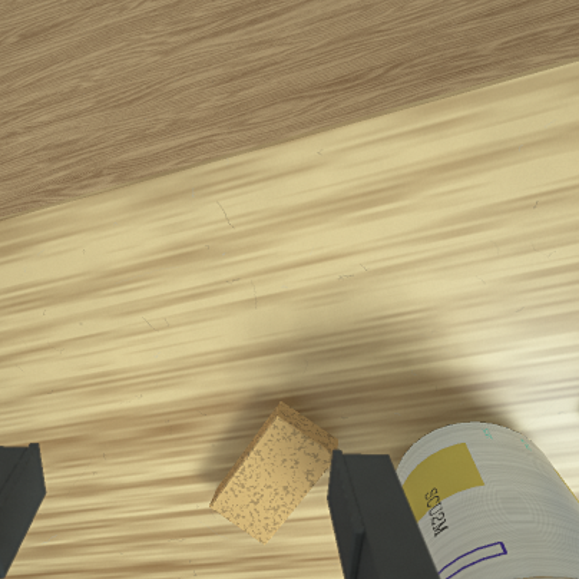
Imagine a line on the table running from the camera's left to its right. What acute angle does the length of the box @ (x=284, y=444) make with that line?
57°
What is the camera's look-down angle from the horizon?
78°
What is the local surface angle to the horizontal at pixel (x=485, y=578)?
90°
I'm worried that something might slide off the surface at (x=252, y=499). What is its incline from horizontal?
0°
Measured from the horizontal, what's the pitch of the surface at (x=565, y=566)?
90°
